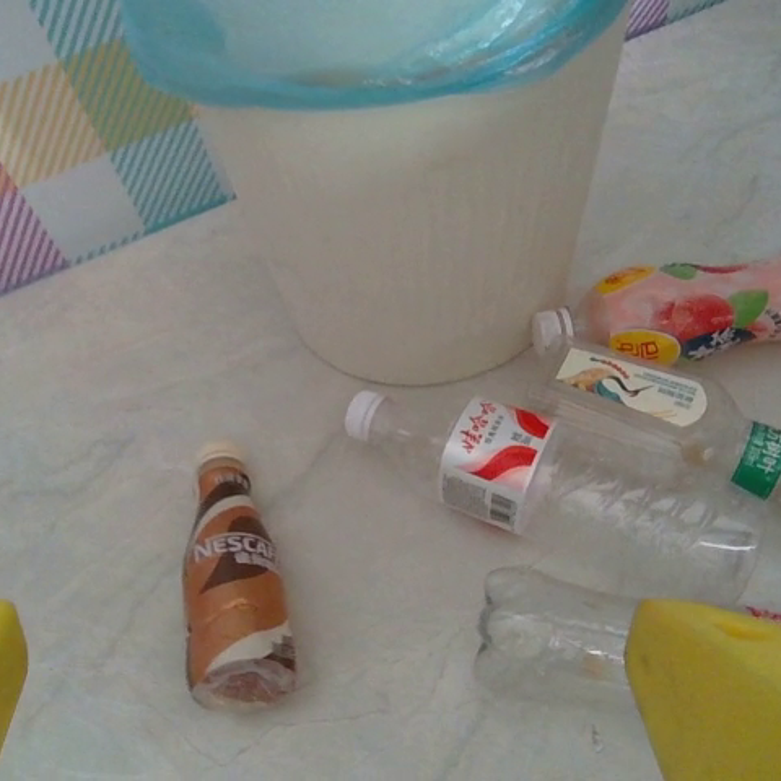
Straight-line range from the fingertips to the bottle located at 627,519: 28.5 cm.
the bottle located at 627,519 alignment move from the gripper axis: 15.8 cm right and 13.0 cm down.
